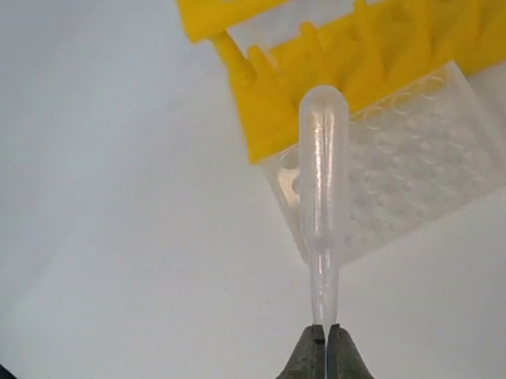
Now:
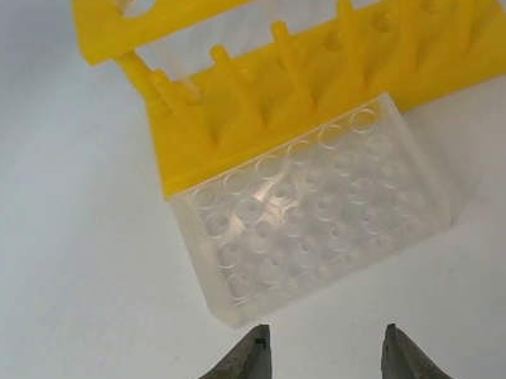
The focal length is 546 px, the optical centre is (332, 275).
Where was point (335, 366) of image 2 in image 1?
[412, 306]
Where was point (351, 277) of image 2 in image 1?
[424, 228]
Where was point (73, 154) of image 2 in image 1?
[164, 125]
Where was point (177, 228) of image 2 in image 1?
[263, 188]
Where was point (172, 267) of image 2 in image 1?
[261, 223]
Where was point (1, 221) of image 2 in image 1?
[104, 187]
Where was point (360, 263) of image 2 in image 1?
[431, 216]
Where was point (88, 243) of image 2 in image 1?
[184, 203]
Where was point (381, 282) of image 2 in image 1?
[451, 232]
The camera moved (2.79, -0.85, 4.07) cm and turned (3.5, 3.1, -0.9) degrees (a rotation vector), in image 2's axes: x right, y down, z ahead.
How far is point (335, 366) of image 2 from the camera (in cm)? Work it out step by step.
In image 1: (412, 306)
Lens distortion: small
With the camera's turn undone = (412, 306) rotated by (-3.5, -3.1, 0.9) degrees = (382, 340)
Parallax in x = 382 − 335 = 47 px
Pixels from centre = 382 − 332 = 50 px
Depth = (focal length × move right − pixels from centre × move ahead) / parallax = (546 × 2.79 − 50 × 4.07) / 47 = (1523.34 − 203.5) / 47 = 1319.84 / 47 = 28.1 cm
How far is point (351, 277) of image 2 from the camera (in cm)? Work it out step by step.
In image 1: (424, 228)
Lens distortion: small
With the camera's turn undone = (424, 228) rotated by (-3.5, -3.1, 0.9) degrees = (394, 263)
Parallax in x = 394 − 351 = 43 px
Pixels from centre = 394 − 332 = 62 px
Depth = (focal length × move right − pixels from centre × move ahead) / parallax = (546 × 2.79 − 62 × 4.07) / 43 = (1523.34 − 252.34) / 43 = 1271 / 43 = 29.6 cm
